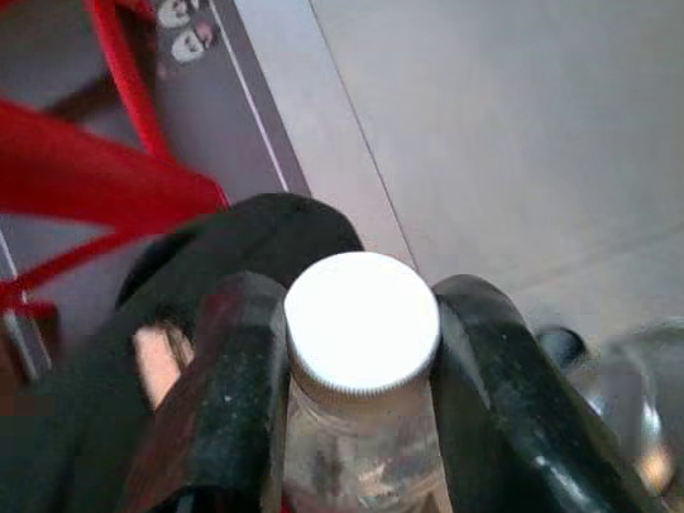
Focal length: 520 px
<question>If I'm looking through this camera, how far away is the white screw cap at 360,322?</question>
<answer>The white screw cap at 360,322 sits about 8.7 centimeters away.</answer>
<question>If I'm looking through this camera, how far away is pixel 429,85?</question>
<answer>Pixel 429,85 sits about 63.7 centimeters away.</answer>
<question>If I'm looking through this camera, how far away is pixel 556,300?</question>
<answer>Pixel 556,300 sits about 62.4 centimeters away.</answer>
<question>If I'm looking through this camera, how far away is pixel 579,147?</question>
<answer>Pixel 579,147 sits about 61.2 centimeters away.</answer>
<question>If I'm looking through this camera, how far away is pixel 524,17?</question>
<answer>Pixel 524,17 sits about 62.3 centimeters away.</answer>
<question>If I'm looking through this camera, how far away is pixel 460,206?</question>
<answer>Pixel 460,206 sits about 63.0 centimeters away.</answer>
